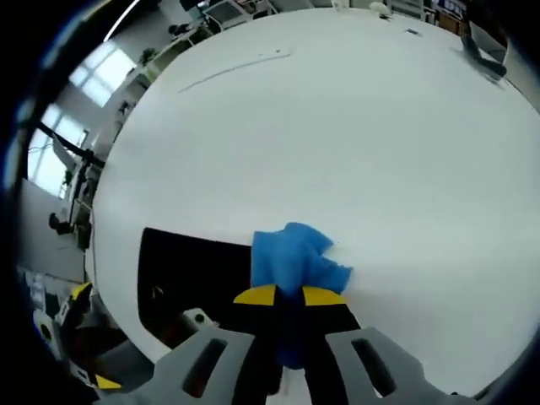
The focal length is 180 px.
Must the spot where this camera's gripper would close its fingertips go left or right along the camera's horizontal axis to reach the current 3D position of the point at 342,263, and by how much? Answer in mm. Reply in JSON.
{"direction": "right", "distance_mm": 38}

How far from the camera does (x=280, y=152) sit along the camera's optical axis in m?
0.180

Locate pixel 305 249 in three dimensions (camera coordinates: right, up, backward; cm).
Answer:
(1.6, -2.8, -11.3)

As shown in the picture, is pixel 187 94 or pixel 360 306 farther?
pixel 187 94

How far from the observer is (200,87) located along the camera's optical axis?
0.990ft

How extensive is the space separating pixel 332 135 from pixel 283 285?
0.149 m

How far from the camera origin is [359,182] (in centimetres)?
14.7

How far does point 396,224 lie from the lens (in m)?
0.127

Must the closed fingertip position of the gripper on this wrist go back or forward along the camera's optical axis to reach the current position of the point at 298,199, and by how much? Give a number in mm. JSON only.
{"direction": "forward", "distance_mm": 31}

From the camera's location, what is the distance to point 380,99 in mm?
166

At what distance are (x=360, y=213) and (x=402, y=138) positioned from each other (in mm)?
99

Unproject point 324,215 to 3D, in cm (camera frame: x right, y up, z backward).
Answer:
(3.7, -0.8, -14.8)

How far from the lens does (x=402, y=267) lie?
4.54 inches

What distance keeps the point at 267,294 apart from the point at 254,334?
33mm

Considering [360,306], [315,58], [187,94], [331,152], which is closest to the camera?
[360,306]

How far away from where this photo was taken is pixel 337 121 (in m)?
0.173

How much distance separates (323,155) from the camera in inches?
6.50

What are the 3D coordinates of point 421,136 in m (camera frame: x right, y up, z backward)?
(0.155, 0.077, -0.140)

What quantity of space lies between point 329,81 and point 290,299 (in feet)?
0.850

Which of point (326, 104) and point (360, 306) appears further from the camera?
point (326, 104)

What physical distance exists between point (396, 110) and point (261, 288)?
0.756 ft

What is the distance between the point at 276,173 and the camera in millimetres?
174

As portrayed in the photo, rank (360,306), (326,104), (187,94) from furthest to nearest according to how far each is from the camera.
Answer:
1. (187,94)
2. (326,104)
3. (360,306)

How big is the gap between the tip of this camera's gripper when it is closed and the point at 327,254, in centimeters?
3.3

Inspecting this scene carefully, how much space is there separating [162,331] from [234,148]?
0.858 ft

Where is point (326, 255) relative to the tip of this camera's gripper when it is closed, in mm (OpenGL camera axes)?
(25, 15, -10)

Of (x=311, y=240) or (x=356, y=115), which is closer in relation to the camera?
(x=311, y=240)
